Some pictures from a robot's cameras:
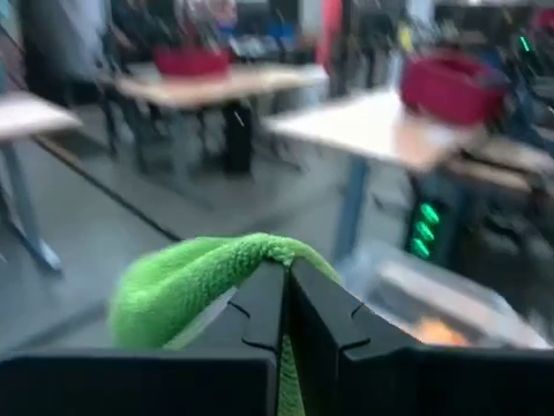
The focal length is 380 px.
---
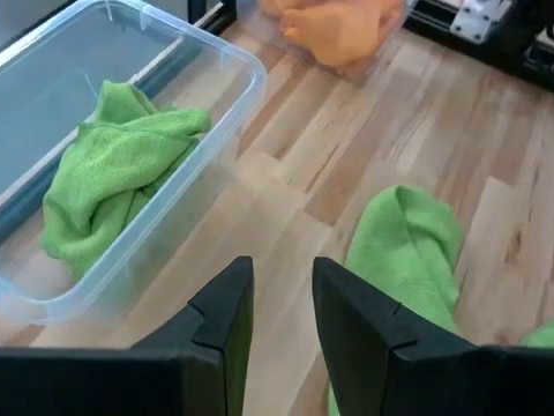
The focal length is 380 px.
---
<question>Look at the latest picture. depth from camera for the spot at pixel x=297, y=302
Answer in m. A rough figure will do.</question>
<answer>approx. 0.4 m</answer>
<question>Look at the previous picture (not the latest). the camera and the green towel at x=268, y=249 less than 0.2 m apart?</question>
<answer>yes</answer>
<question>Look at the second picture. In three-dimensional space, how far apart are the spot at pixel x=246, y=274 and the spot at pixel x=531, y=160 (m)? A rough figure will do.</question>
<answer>approx. 0.5 m</answer>
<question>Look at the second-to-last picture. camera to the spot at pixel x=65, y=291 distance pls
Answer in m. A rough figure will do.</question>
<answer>approx. 2.1 m</answer>
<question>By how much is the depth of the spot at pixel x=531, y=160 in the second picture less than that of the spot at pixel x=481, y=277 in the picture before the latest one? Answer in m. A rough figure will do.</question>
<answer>1.8 m</answer>
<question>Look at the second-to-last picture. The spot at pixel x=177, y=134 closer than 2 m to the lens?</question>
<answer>no</answer>
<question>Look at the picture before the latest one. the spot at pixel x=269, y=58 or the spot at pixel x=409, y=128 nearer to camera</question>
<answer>the spot at pixel x=409, y=128</answer>
